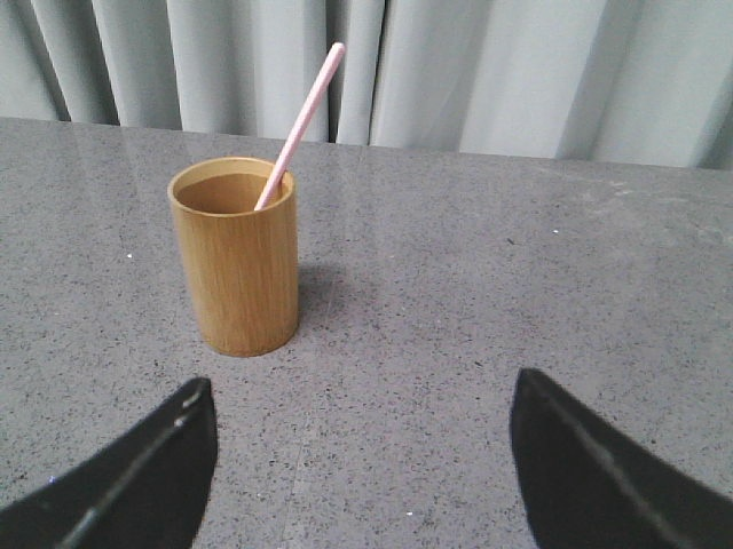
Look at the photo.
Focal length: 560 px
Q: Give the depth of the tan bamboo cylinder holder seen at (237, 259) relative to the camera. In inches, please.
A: 14.4
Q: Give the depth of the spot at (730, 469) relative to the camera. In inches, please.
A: 14.5
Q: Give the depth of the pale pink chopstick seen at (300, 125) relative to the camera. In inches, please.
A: 15.1
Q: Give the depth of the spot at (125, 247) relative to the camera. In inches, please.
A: 20.8
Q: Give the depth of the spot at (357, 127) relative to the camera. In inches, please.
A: 28.0
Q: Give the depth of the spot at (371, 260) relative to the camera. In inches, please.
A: 20.9
